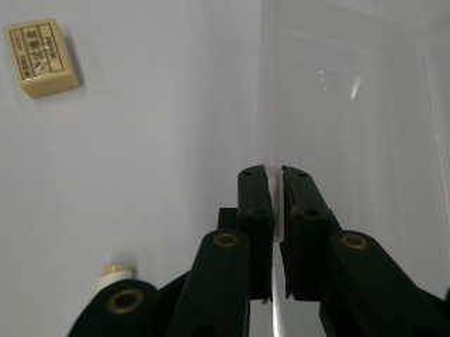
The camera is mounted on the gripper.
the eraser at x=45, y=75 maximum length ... 3.6 centimetres
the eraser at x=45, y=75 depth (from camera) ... 13.9 centimetres
